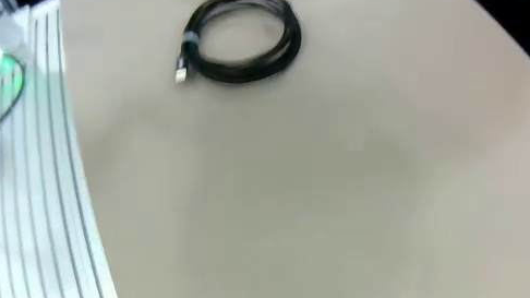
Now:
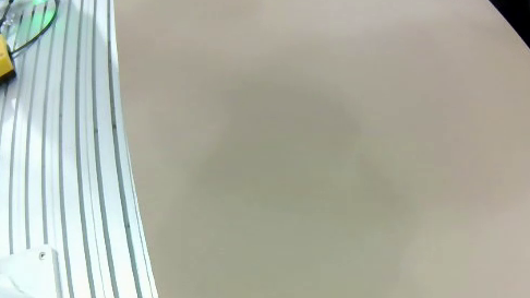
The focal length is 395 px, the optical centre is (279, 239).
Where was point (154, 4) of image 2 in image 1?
[106, 72]
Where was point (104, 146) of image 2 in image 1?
[90, 221]
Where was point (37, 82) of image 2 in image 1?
[17, 159]
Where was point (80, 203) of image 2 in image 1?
[77, 284]
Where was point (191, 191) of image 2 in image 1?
[167, 287]
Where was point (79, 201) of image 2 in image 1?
[75, 282]
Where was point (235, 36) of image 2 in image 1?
[191, 97]
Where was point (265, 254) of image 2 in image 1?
out of view
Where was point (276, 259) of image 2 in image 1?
out of view
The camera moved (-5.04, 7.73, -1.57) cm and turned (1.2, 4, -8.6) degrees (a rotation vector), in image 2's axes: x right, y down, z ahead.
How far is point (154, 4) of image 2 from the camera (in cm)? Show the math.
In image 1: (106, 72)
Lens distortion: too large to triangulate
Depth ≈ 44.4 cm
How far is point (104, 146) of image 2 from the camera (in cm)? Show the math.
In image 1: (90, 221)
Lens distortion: too large to triangulate
Depth ≈ 52.8 cm
